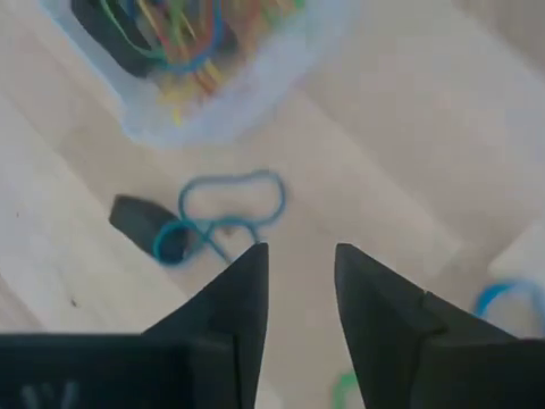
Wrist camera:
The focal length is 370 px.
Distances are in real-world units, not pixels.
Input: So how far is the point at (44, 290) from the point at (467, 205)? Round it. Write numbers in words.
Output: twenty-eight centimetres
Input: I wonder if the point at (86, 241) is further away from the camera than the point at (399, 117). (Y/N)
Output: Y
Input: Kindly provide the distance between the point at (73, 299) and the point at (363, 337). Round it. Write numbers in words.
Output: twenty-three centimetres
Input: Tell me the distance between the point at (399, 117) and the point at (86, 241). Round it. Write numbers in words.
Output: twenty-one centimetres
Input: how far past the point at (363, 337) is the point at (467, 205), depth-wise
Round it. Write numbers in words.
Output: twelve centimetres
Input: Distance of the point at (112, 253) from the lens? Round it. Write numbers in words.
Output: twenty-four centimetres
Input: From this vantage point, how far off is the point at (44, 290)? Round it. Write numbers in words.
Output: twenty-five centimetres
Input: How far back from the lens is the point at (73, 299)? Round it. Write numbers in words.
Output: twenty-five centimetres
